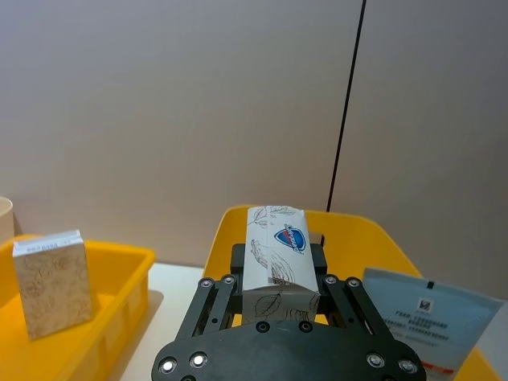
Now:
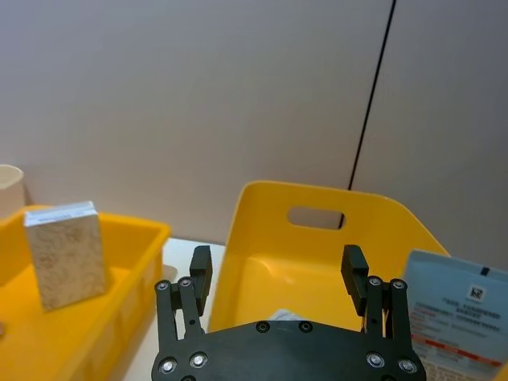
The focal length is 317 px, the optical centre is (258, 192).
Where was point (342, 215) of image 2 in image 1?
[322, 236]
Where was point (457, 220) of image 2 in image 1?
[432, 237]
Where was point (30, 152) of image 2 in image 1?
[21, 183]
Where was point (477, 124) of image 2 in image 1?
[441, 146]
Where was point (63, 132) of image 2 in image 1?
[53, 164]
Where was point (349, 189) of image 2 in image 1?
[327, 210]
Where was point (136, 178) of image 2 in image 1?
[123, 205]
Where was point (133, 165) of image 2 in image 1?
[121, 193]
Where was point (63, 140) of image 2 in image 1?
[52, 171]
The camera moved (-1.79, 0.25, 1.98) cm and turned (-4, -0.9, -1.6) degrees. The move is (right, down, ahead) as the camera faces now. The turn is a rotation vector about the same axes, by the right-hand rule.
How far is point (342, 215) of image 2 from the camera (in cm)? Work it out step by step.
In image 1: (322, 236)
Lens distortion: small
With the camera's turn undone = (322, 236) rotated by (4, 0.9, 1.6) degrees = (326, 216)
Shift in x = 326 - 342 = -16 px
Pixels from centre = 326 - 258 = 68 px
Depth = (focal length * move right - pixels from centre * move ahead) / shift = (317 * (-1.79) - 68 * 1.98) / (-16) = (-567.43 - 134.64) / (-16) = -702.07 / (-16) = 43.9 cm
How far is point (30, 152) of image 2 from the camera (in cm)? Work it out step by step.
In image 1: (21, 183)
Lens distortion: small
With the camera's turn undone = (21, 183) rotated by (4, 0.9, 1.6) degrees = (28, 154)
Shift in x = 28 - 30 = -2 px, too small to triangulate
Depth ≈ 44.2 cm
